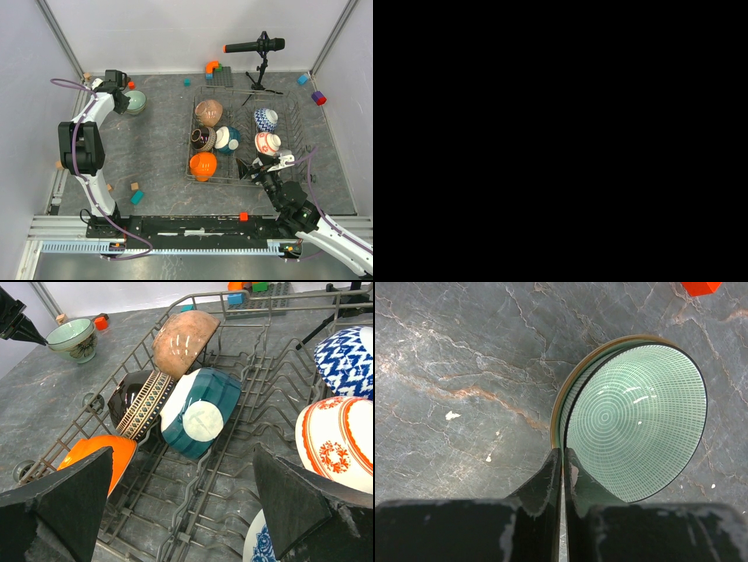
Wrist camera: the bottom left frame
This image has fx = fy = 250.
Q1. The red-white bowl seen at (359, 440): still ahead of the fingertips after they advance 6 centimetres in the direction they face? Return a boolean.
A1. false

Q2. Looking at the gripper, is the red-white bowl seen at (359, 440) off to its left or its right? Reply in plain English.
A2. From what I can see, right.

